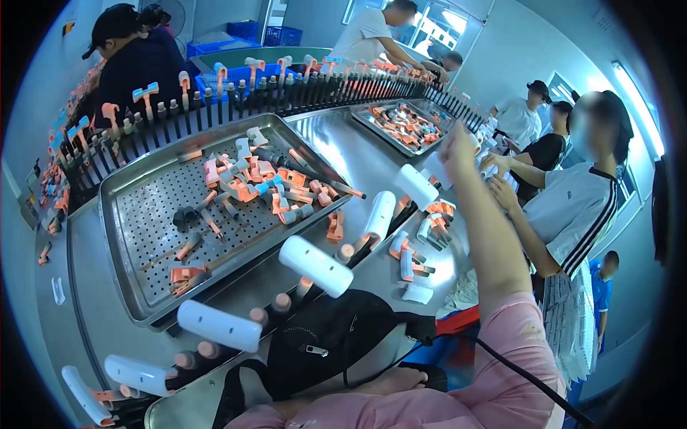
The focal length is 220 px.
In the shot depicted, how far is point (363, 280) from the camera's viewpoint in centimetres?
51.8

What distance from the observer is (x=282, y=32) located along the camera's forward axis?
2.99m

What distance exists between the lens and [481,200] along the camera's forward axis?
0.961 feet

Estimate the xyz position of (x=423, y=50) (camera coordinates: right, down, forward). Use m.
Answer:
(1.788, -3.218, 3.282)

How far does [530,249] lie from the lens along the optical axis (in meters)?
0.48

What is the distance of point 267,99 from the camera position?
2.388 feet

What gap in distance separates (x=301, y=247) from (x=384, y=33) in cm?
140.9

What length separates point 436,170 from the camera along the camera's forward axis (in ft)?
1.38

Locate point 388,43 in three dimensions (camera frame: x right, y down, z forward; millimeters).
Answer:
(336, -1032, 1032)

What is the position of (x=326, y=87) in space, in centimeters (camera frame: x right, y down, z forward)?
(-3.3, -53.1, 84.2)

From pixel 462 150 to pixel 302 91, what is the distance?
0.67 m

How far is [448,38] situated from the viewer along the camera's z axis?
106.99 inches

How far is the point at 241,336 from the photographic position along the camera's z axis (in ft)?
0.48

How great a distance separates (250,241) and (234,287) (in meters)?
0.11

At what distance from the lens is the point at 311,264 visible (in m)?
0.21

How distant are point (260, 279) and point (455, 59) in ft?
8.16
